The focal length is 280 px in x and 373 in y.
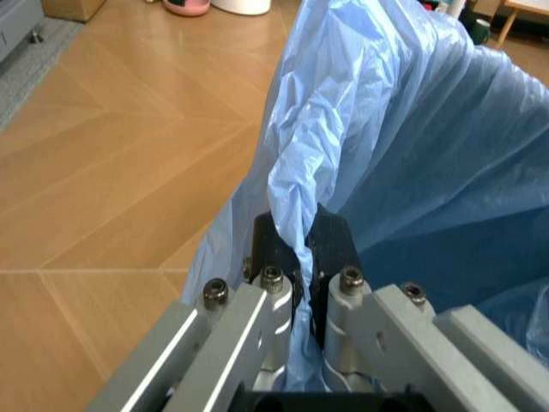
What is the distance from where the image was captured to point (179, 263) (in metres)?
0.522

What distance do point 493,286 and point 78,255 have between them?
58.8cm

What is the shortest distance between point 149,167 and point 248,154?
24.1 centimetres

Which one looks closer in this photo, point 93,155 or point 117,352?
point 117,352

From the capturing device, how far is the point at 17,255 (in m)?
0.478

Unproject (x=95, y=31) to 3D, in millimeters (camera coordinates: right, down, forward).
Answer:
(-619, -464, 967)

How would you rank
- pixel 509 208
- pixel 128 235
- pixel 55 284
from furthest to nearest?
pixel 128 235
pixel 55 284
pixel 509 208

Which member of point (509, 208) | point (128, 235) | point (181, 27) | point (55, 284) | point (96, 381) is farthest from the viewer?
point (181, 27)

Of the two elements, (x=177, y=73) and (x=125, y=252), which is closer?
(x=125, y=252)

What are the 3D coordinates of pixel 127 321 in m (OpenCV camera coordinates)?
(-0.235, 0.138, 0.449)

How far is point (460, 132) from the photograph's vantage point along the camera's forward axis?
17.1 centimetres

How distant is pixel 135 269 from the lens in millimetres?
501

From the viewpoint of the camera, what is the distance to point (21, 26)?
2.579 ft

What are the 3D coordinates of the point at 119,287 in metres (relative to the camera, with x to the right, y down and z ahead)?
(-0.264, 0.103, 0.479)

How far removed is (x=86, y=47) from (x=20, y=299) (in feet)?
2.311

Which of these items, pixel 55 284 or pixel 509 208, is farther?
pixel 55 284

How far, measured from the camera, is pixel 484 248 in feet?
0.624

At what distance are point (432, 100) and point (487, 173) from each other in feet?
0.176

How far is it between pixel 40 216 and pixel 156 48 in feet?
2.035

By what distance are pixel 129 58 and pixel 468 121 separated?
99.7 centimetres

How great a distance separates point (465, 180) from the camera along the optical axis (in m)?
0.180

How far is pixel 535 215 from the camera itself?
17.2 cm

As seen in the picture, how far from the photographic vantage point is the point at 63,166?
23.81 inches
